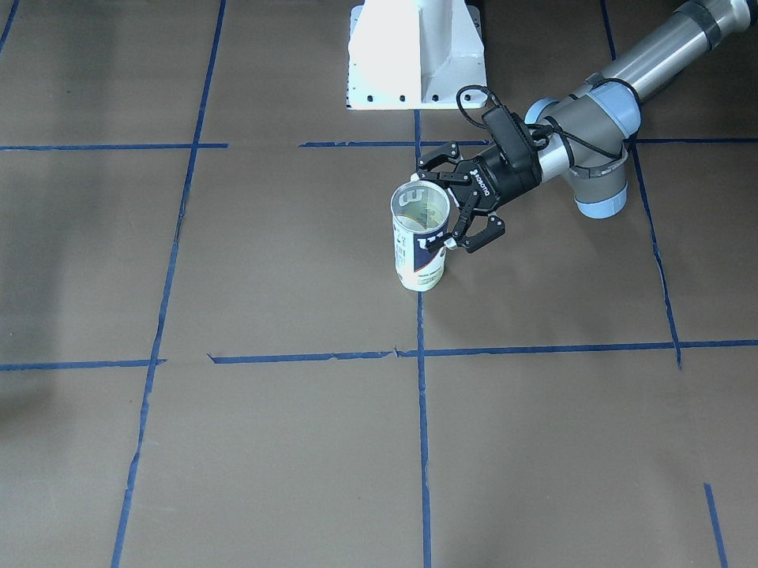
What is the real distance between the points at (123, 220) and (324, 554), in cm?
63.2
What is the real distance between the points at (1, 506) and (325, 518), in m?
0.429
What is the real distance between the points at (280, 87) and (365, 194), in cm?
29.1
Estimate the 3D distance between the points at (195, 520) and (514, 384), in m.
0.474
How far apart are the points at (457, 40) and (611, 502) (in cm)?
84.8
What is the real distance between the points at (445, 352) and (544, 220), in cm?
29.3
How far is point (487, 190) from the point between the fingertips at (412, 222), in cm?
10.8
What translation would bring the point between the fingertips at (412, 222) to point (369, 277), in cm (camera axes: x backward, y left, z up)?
-16.0, 8.4, -6.9
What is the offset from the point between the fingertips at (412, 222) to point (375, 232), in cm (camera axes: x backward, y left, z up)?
-19.4, 7.9, 0.7
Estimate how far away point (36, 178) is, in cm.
92.8
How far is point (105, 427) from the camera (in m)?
0.775
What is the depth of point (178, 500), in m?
0.735
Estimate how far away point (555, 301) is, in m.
0.880
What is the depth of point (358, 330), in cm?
84.5
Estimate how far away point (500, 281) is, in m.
0.886
